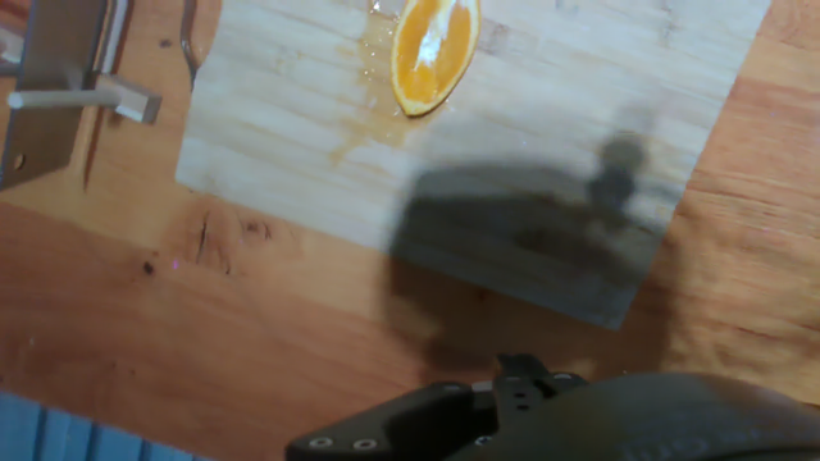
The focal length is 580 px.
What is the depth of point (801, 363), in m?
0.42
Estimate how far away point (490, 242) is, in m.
0.41
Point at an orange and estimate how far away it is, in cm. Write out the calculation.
Position in the image: (440, 23)
Edges: (391, 58), (470, 58)
Size in pixels = 470 - 391 = 79 px
Physical size ~ 4.9 cm
Depth = focal length * physical size / size in pixels = 580 * 4.9 / 79 = 36.0 cm
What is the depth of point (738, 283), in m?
0.41
